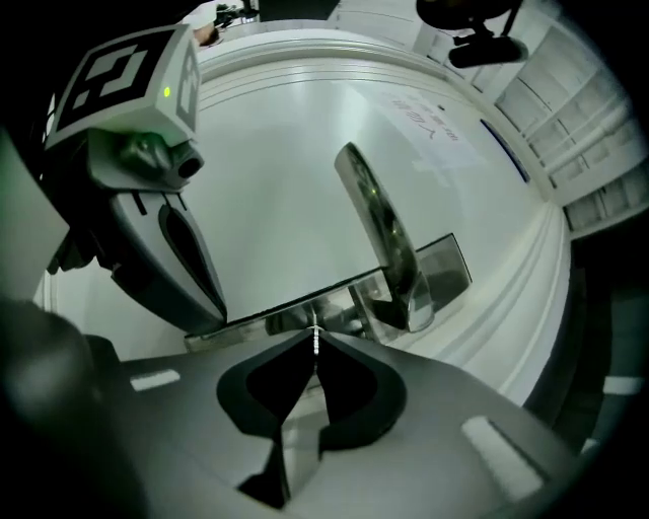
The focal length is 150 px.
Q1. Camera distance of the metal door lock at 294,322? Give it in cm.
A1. 13.4 centimetres

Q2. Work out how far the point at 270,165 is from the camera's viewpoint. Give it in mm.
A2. 173 millimetres

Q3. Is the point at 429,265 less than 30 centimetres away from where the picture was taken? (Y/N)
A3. Y

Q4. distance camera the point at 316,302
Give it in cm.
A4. 14.0 centimetres

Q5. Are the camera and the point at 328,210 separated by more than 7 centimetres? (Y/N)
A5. Y

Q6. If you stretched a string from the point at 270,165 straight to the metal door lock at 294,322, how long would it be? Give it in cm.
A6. 18.6 centimetres

